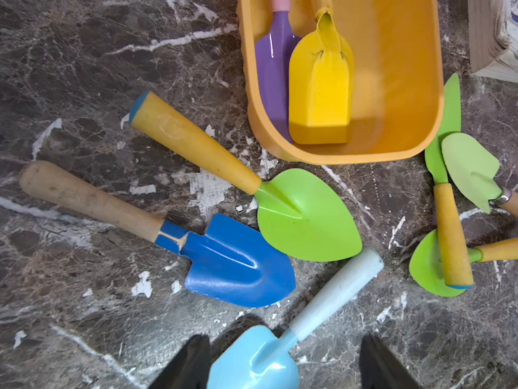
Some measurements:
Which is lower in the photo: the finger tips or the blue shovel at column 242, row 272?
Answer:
In the photo, the finger tips appear lower than the blue shovel at column 242, row 272.
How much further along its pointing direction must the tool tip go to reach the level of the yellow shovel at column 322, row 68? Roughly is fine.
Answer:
About 18 cm along the axis.
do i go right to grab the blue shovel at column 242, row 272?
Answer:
No.
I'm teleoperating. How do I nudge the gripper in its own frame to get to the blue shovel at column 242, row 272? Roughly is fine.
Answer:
In the end effector's own frame, reaching the blue shovel at column 242, row 272 takes a move of 4 cm to the left, 6 cm down and 11 cm forward.
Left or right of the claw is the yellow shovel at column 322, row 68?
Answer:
Right for the yellow shovel at column 322, row 68.
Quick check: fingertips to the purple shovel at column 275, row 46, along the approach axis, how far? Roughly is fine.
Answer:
Something like 20 cm.
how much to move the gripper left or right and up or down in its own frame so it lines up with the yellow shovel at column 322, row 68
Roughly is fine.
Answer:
You'd move 3 cm to the right and 8 cm up.
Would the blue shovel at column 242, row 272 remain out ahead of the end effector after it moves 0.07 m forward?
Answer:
Yes.
